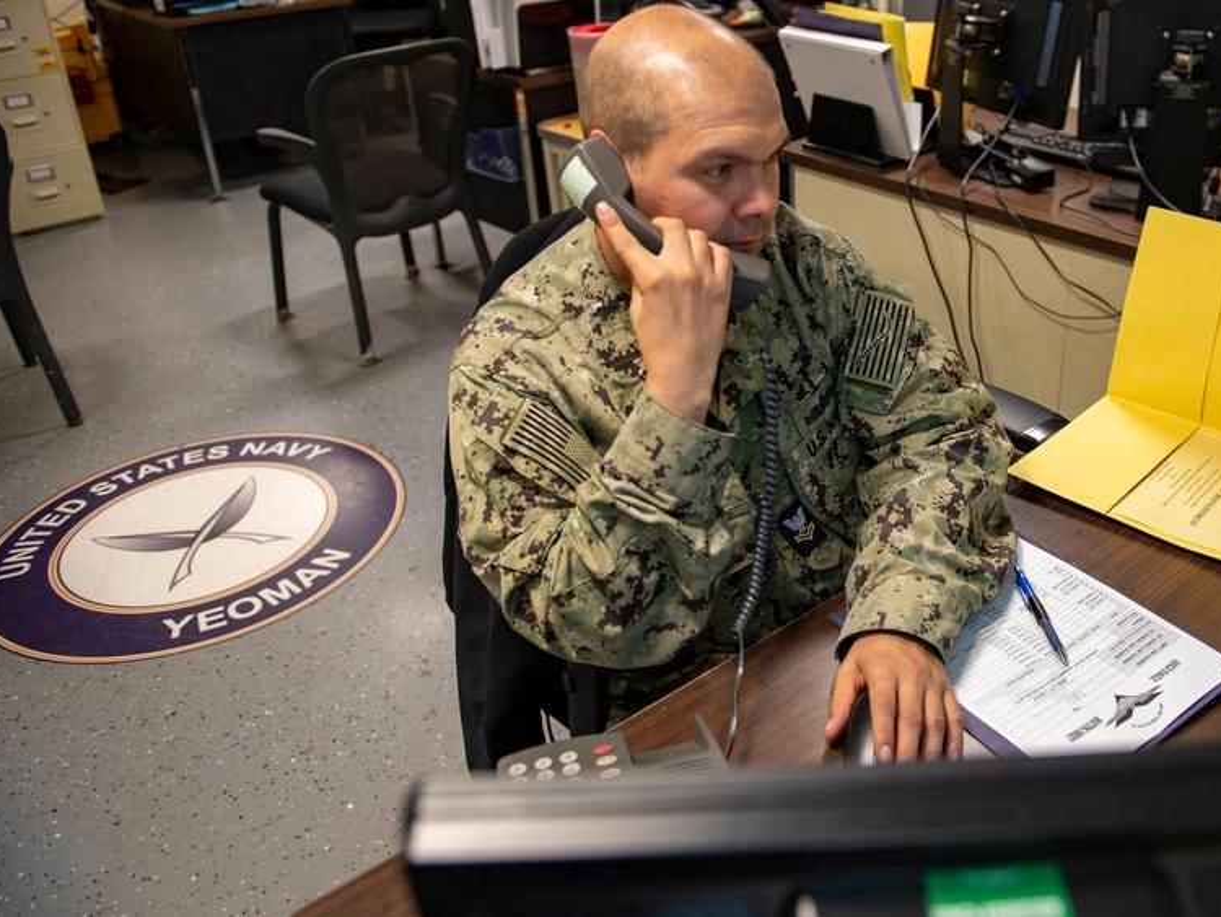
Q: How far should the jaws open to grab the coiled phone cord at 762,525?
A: Approximately 1.3 cm.
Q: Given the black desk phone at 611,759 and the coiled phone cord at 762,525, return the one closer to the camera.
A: The black desk phone.
